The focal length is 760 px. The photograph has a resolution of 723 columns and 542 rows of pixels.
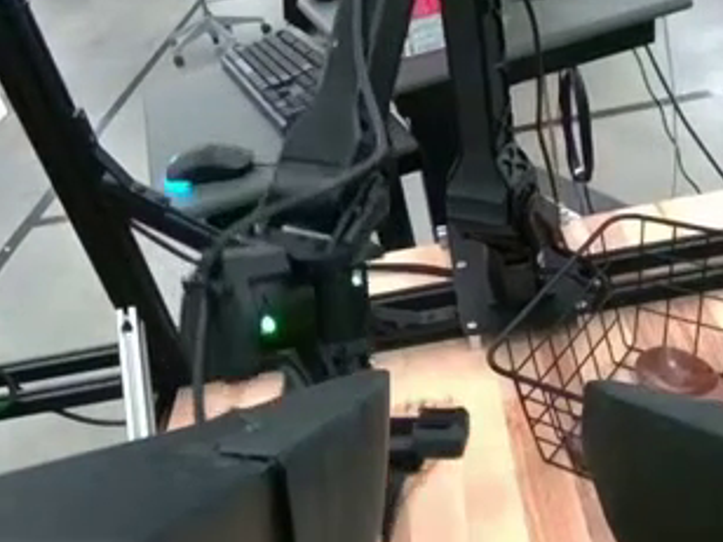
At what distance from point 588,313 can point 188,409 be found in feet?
1.327

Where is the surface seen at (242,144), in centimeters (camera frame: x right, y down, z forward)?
(-17.0, -18.5, 113.7)

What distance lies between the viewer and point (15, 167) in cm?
402.4

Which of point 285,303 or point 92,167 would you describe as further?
point 92,167

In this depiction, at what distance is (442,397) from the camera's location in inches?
27.54

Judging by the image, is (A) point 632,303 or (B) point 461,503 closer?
(B) point 461,503

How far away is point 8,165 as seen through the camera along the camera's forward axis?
4047 mm

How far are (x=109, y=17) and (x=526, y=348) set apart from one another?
16.852 feet

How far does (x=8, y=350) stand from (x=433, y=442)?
2.445 meters

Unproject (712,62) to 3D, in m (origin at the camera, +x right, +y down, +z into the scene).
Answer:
(1.616, -0.963, 3.380)

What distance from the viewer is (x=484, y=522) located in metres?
0.574

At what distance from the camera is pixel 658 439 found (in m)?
0.082

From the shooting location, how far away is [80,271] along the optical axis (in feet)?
9.671

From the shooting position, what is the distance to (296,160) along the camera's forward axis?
19.75 inches

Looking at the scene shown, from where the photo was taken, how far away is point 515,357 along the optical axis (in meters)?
0.714

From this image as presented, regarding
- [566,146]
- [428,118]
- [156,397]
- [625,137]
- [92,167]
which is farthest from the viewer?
[625,137]

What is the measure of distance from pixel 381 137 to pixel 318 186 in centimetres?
5.2

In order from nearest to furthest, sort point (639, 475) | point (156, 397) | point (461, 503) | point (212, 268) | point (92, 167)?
point (639, 475) → point (212, 268) → point (461, 503) → point (92, 167) → point (156, 397)

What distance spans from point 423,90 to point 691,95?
2.561 meters

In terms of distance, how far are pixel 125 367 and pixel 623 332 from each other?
472 mm

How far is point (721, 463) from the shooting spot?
0.071 meters

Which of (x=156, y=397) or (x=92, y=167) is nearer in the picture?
(x=92, y=167)

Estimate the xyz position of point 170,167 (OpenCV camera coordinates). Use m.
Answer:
(-0.256, -0.140, 1.058)
